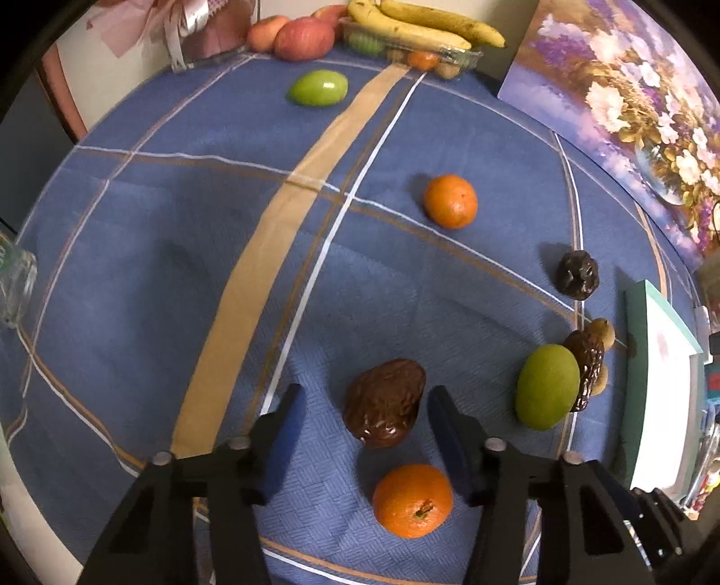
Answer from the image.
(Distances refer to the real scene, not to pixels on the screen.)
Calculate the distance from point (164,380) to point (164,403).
0.013 m
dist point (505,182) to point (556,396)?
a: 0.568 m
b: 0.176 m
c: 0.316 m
b
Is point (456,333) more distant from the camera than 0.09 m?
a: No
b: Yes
b
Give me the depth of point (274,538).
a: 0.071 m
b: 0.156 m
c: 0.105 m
c
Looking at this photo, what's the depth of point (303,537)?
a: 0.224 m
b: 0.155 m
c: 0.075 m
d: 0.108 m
d
